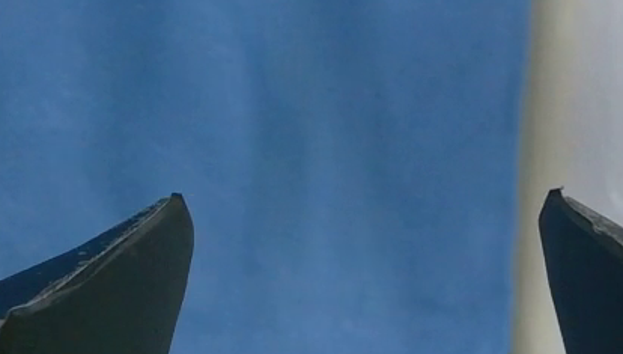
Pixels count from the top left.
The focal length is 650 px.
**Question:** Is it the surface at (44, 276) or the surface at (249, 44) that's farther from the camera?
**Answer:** The surface at (249, 44)

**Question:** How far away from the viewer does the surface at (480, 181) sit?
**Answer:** 12 in

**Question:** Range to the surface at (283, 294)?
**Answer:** 11 in

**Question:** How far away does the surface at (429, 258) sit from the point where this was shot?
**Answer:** 12 in

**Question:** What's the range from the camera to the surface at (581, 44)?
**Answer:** 11 in

